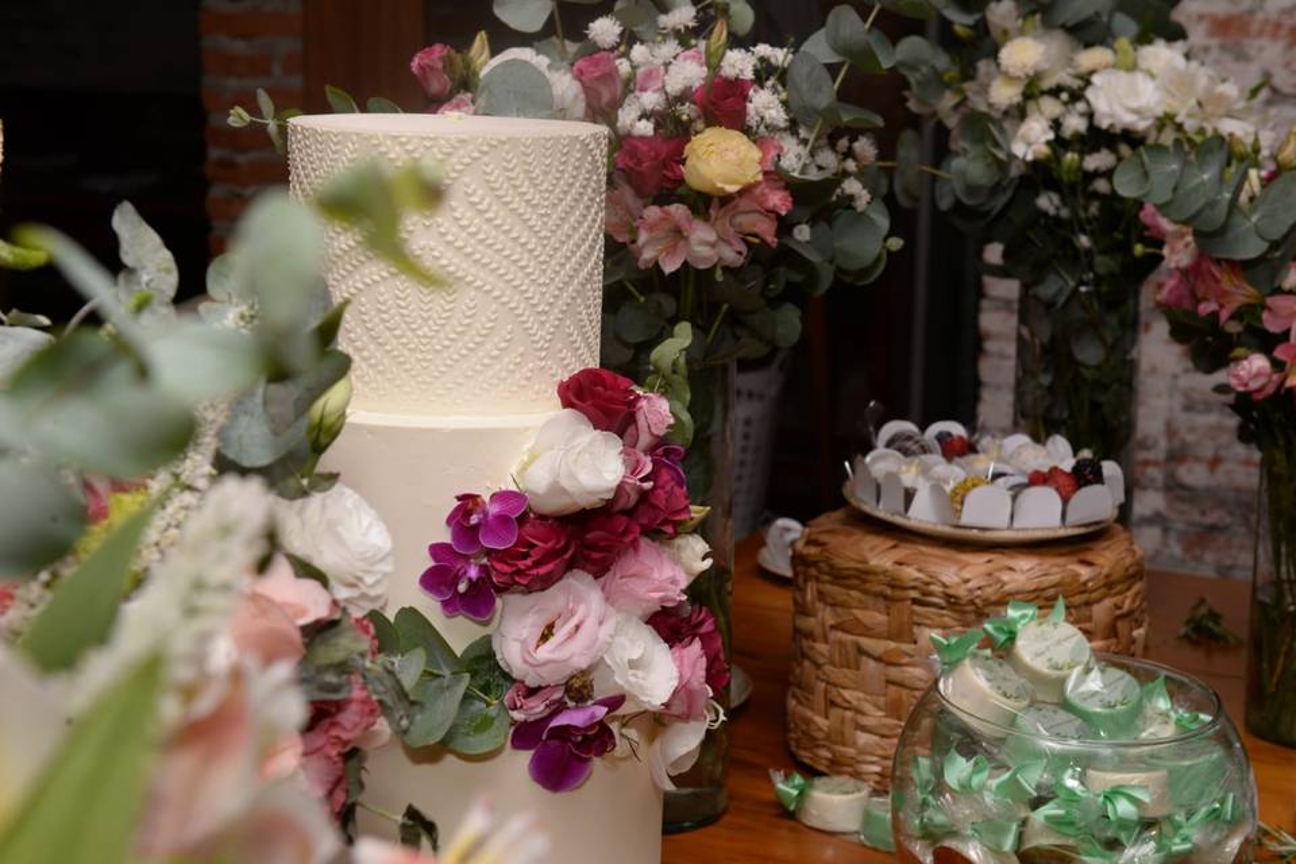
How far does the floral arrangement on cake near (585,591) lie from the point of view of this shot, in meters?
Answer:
I'd say 1.55 m.
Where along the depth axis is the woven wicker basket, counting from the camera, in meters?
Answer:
The woven wicker basket sits about 1.89 m away.
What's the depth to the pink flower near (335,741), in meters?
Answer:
Approximately 1.32 m.
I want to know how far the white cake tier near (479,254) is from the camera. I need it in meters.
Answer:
The white cake tier near (479,254) sits about 1.57 m away.
